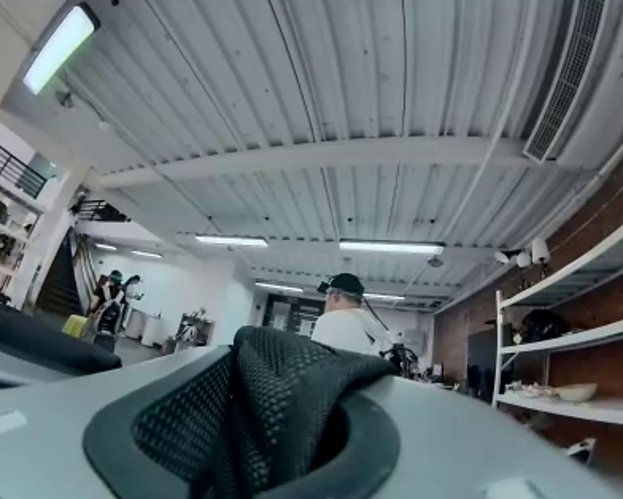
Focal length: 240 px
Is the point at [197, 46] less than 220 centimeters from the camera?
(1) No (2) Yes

2

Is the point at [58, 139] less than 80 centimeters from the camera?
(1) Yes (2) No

2

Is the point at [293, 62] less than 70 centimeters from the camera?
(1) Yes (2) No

2

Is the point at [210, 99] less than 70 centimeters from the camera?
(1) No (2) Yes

1

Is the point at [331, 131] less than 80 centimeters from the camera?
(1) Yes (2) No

2

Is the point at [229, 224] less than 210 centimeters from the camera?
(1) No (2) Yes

1

